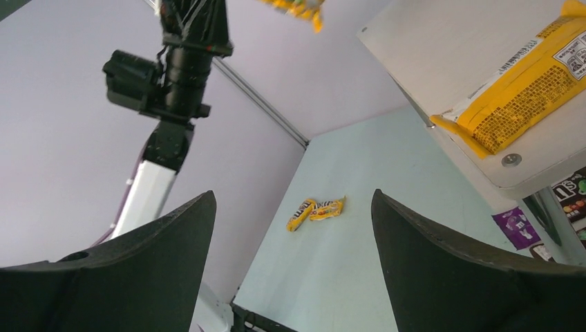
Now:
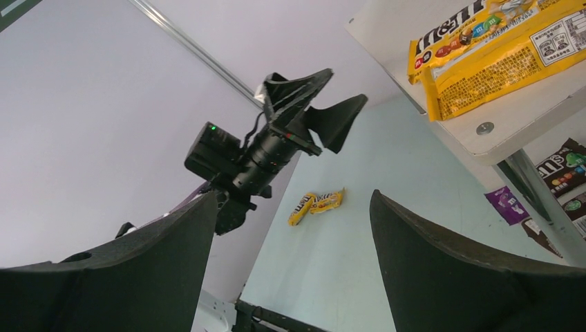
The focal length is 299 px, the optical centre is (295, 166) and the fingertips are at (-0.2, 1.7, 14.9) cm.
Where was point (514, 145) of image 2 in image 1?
[544, 181]
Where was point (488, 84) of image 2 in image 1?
[530, 107]
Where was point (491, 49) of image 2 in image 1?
[515, 76]
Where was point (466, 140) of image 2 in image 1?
[490, 171]
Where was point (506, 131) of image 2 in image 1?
[536, 165]
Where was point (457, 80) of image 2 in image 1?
[491, 111]
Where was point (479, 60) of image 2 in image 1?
[506, 88]
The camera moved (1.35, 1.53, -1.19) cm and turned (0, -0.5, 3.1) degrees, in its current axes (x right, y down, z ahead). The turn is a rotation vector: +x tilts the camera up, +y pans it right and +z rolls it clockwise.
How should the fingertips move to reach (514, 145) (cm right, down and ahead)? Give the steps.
Same point in image 1: (544, 181)
Lens distortion: small
With the camera's turn undone = (544, 181) rotated by (0, 0.5, -3.1) degrees = (549, 167)
Disparity in x = 549 - 514 = 35 px
Pixels from centre = 549 - 295 = 254 px
Depth = (focal length * move right - pixels from centre * move ahead) / disparity = (299 * 1.35 - 254 * (-1.19)) / 35 = (403.65 - (-302.26)) / 35 = 705.91 / 35 = 20.2 cm
Right of the camera: about 15.0 cm
Down from the camera: about -1.4 cm
From the fingertips = (right, down, depth) - fingertips = (15.0, -1.4, 20.2) - (-0.2, 1.7, 14.9) = (15.2, -3.1, 5.3) cm
Between the fingers? no
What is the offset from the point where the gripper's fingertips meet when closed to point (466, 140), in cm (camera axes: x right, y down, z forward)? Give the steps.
Same point in image 1: (490, 171)
Lens distortion: small
With the camera's turn undone = (490, 171) rotated by (0, 0.5, -3.1) degrees = (494, 160)
Disparity in x = 494 - 466 = 28 px
Pixels from centre = 494 - 295 = 199 px
Depth = (focal length * move right - pixels from centre * move ahead) / disparity = (299 * 1.35 - 199 * (-1.19)) / 28 = (403.65 - (-236.81)) / 28 = 640.46 / 28 = 22.9 cm
Right of the camera: about 13.3 cm
Down from the camera: about -2.0 cm
From the fingertips = (right, down, depth) - fingertips = (13.3, -2.0, 22.9) - (-0.2, 1.7, 14.9) = (13.5, -3.7, 8.0) cm
Between the fingers? no
